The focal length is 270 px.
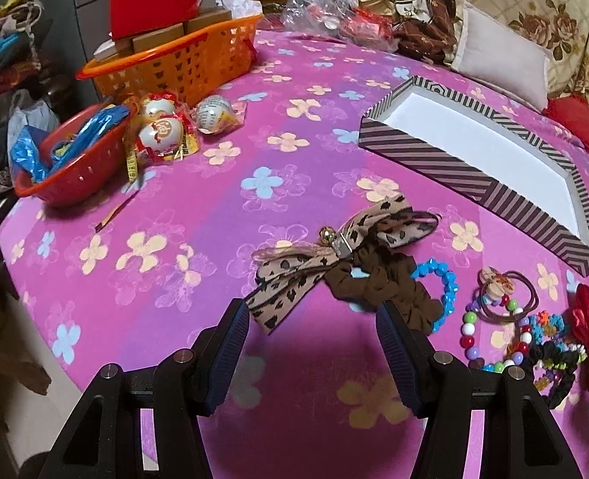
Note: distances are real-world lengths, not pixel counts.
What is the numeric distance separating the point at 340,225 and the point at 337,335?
90 mm

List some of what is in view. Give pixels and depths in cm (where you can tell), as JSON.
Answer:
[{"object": "red bowl", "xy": [69, 167]}, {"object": "leopard-print bow", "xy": [315, 258], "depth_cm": 17.3}, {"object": "blue bead bracelet", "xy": [442, 288]}, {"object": "coloured bead bracelet", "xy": [475, 344]}, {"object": "orange basket", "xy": [177, 63], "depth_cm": 27.0}, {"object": "striped box", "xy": [466, 176], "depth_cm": 21.3}]

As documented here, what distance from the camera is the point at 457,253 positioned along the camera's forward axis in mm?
193

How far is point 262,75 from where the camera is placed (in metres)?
0.418

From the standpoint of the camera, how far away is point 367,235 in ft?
0.556

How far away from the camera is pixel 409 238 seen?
5.82 inches

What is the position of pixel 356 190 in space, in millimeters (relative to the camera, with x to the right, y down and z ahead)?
(56, -44, 235)

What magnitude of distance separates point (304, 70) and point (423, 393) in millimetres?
520

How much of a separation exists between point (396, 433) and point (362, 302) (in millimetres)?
91

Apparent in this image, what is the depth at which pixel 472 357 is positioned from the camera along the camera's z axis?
0.136 m

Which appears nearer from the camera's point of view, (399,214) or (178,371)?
(178,371)

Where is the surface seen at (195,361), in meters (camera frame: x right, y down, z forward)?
(-0.032, 0.039, 0.075)

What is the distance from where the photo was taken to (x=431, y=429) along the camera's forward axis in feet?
0.150

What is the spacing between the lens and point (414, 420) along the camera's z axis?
0.122m

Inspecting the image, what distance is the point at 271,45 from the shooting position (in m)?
0.513

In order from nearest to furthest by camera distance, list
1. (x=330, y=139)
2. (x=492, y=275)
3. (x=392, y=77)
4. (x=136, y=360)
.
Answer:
(x=136, y=360) < (x=492, y=275) < (x=330, y=139) < (x=392, y=77)

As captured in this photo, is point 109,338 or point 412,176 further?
point 412,176

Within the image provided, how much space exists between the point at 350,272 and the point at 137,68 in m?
0.341
